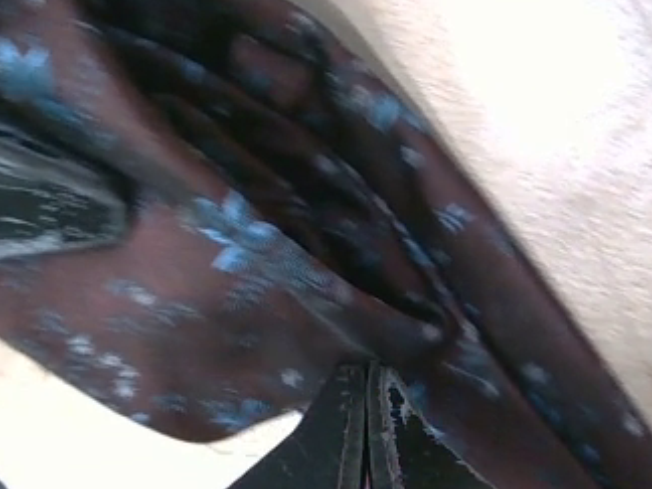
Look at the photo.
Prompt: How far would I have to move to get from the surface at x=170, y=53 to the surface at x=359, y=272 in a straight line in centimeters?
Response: 4.7 centimeters.

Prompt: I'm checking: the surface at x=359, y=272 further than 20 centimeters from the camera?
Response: No.

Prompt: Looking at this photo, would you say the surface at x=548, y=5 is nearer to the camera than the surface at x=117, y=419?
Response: Yes.

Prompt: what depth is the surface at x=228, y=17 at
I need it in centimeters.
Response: 13.5 centimeters.

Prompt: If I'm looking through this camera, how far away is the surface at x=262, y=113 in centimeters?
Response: 13.5 centimeters.

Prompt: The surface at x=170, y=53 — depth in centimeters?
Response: 13.0 centimeters.

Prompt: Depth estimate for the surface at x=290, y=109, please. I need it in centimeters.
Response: 14.0 centimeters.

